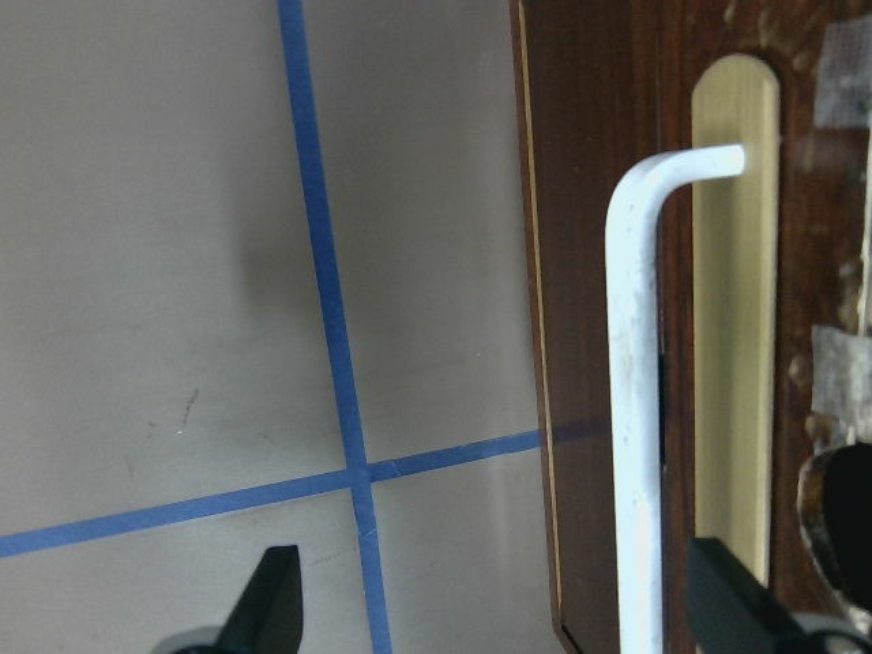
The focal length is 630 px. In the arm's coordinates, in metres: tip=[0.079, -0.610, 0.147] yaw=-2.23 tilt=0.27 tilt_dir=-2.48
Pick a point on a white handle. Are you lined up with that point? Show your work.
White handle: pixel (634, 410)
Spot straight below the gripper: (383, 393)
Error right in the image ≈ 0.041 m
Error up in the image ≈ 0.033 m, after correcting for the viewing angle (in raw pixels, the point is below the landing spot)
Image right, in the arm's axes = (cos(yaw), sin(yaw)) = (cos(-2.23), sin(-2.23)) = (-0.612, -0.790)
Image up, in the arm's axes = (-sin(yaw), cos(yaw)) = (0.790, -0.612)
Move = error right · image right + error up · image up = 0.041 · (-0.612, -0.790) + 0.033 · (0.790, -0.612) = (0.001, -0.053) m
Target = tip + move = (0.079, -0.610) + (0.001, -0.053) = (0.080, -0.663) m
Length of the move = √(0.001² + (-0.053)²) = 0.053 m
Lined up (within 0.02 m)? 0.053 ≥ 0.02, so no
